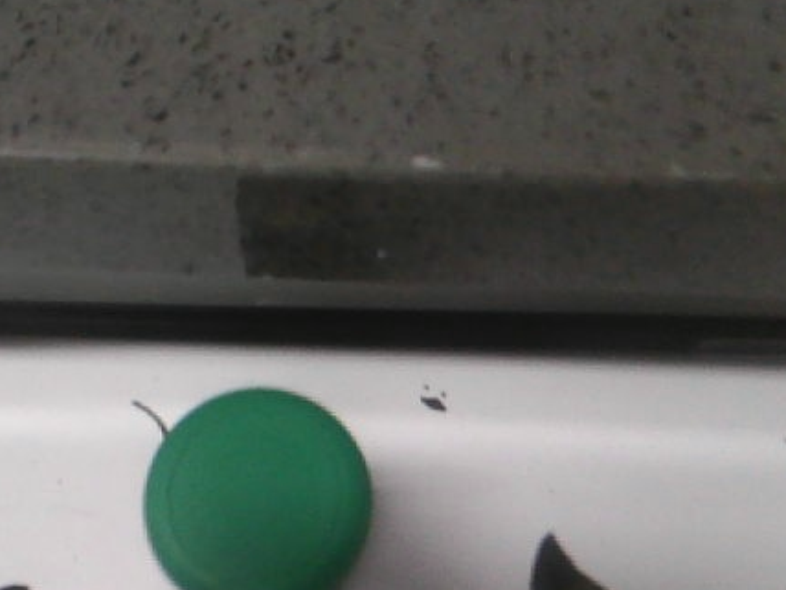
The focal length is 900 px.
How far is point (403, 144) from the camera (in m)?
0.15
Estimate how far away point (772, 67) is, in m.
0.16
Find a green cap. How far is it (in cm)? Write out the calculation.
Pixel: (259, 484)
Opposite edges: (145, 504), (370, 504)
Size in pixels = 370 - 145 = 225 px
True size ≈ 3.7 cm
Depth = focal length × true size / size in pixels = 900 × 3.7 / 225 = 14.8 cm
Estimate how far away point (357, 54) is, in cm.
16.0
